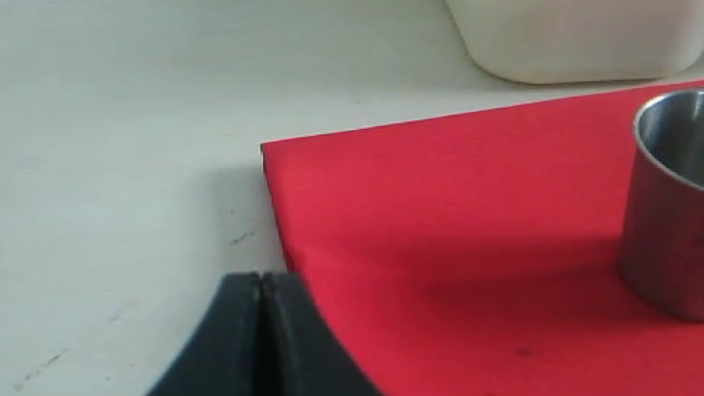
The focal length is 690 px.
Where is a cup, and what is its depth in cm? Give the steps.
Pixel: (662, 258)
Edge pixels: (663, 95), (663, 309)
Span in pixels = 309 - 95 = 214 px
Actual span: about 9.3 cm
Distance from the camera = focal length * actual span / span in pixels = 690 * 9.3 / 214 = 30.0 cm
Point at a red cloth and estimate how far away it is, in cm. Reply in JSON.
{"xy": [451, 241], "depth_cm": 34.7}
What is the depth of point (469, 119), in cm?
42.8
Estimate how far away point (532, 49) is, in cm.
46.2
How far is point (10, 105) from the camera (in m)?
0.518
